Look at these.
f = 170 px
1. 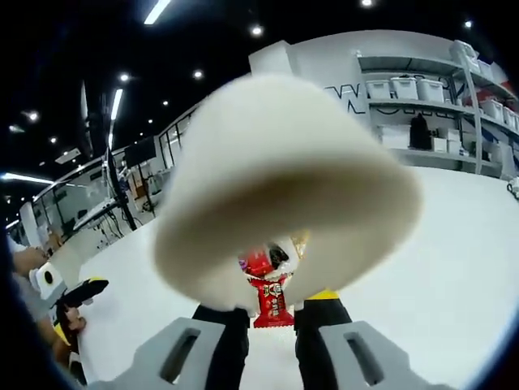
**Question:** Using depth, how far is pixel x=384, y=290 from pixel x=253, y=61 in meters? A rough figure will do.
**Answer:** Approximately 3.1 m.

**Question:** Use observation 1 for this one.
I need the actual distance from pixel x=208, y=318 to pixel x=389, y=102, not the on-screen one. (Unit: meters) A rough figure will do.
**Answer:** Approximately 2.1 m.

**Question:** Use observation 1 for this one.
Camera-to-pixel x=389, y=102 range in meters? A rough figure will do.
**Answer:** Approximately 1.2 m.

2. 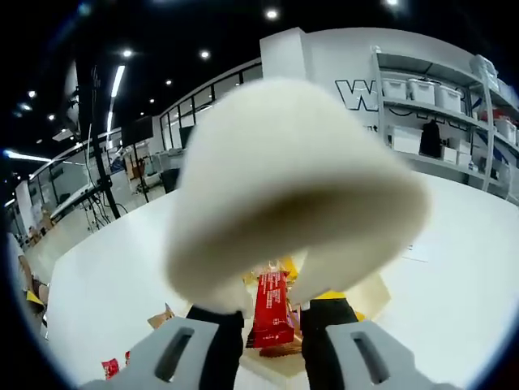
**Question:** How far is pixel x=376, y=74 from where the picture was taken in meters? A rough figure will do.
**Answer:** Approximately 1.1 m.

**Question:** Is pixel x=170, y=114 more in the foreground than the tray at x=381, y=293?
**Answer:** No.

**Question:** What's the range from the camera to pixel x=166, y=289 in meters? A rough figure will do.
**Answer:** Approximately 0.2 m.

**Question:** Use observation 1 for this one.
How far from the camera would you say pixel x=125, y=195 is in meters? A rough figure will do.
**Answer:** Approximately 0.7 m.

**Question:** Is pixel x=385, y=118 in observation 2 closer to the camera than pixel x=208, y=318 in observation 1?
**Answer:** No.

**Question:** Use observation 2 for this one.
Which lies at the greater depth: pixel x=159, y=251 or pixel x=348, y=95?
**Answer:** Pixel x=348, y=95.

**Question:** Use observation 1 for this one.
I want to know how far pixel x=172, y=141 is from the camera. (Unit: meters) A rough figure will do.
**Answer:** Approximately 4.9 m.

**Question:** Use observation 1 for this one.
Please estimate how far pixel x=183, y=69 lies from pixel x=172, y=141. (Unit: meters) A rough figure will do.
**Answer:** Approximately 3.0 m.

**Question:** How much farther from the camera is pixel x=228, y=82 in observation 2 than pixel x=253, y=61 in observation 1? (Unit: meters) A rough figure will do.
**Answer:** 1.0 m.

